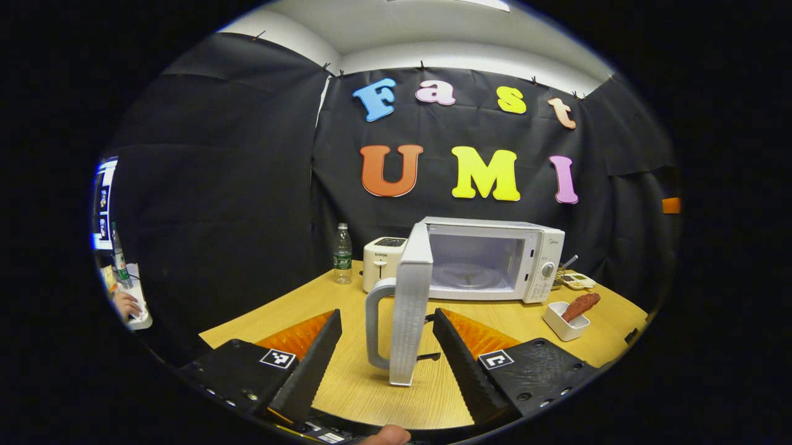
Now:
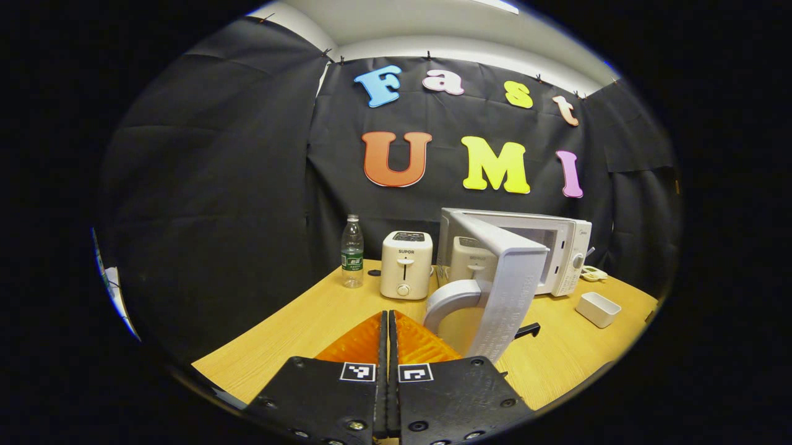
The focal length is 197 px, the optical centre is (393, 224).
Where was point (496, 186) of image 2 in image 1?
[485, 195]
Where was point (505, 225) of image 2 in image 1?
[471, 235]
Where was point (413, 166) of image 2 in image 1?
[405, 177]
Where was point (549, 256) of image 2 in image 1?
[516, 263]
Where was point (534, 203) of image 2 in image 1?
[526, 209]
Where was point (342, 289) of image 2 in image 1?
[333, 285]
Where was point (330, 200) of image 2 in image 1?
[333, 209]
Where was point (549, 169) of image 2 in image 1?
[542, 175]
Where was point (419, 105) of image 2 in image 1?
[412, 117]
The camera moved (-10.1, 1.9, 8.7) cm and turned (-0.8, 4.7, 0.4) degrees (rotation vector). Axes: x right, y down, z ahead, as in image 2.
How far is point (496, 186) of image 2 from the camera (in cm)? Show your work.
In image 1: (485, 195)
Lens distortion: too large to triangulate
Depth: about 78.3 cm
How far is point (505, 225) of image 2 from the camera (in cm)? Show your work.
In image 1: (471, 235)
Lens distortion: too large to triangulate
Depth: about 37.3 cm
